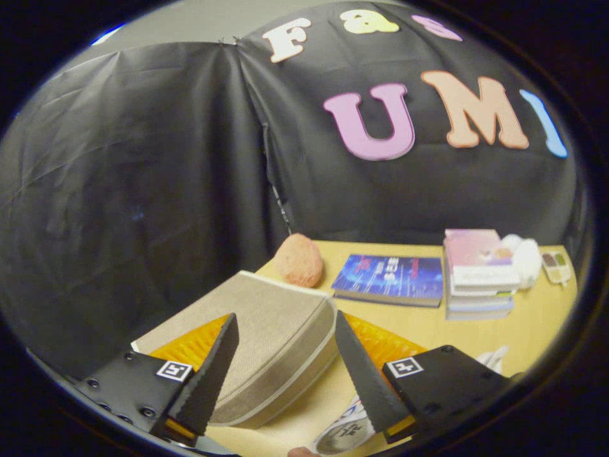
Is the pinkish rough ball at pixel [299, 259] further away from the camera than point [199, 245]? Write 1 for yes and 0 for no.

0

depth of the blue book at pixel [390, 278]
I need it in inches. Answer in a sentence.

Along the camera's viewing axis, the blue book at pixel [390, 278] is 18.0 inches out.

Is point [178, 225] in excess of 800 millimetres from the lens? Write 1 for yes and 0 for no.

0

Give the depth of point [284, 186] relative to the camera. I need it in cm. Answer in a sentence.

From the lens, point [284, 186] is about 90.2 centimetres away.

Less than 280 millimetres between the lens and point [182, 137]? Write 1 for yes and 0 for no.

0

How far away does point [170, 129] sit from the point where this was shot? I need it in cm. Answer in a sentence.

The range from the camera to point [170, 129] is 52.9 centimetres.

